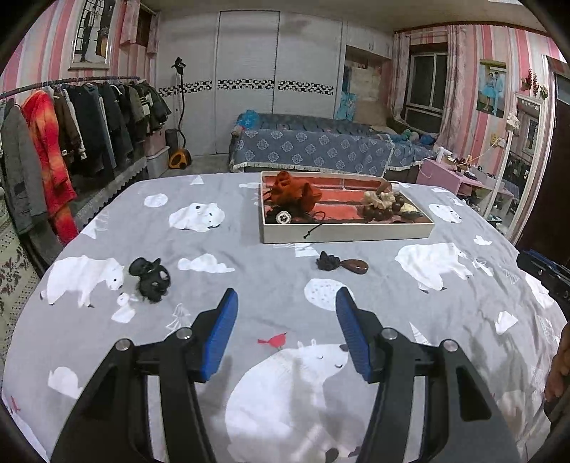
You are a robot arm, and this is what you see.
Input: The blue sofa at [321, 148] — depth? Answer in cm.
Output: The depth is 155.1cm.
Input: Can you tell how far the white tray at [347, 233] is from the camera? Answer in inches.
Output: Estimated at 13.5in.
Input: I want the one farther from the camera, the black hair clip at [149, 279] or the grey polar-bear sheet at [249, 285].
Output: The grey polar-bear sheet sits farther back.
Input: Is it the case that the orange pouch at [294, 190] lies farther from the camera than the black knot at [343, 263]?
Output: yes
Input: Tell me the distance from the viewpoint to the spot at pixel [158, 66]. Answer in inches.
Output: The depth is 88.0in.
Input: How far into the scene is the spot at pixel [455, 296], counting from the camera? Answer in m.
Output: 0.246m or so.
